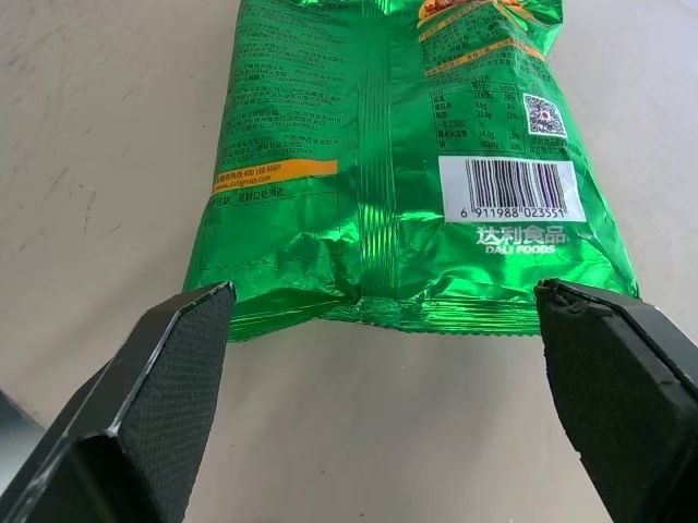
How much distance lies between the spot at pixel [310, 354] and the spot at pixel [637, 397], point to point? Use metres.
0.083 metres

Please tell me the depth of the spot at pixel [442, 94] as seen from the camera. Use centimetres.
14.5 centimetres

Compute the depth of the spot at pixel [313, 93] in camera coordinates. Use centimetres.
14.7 centimetres

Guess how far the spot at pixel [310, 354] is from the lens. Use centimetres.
12.6 centimetres

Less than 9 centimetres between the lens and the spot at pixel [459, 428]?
No

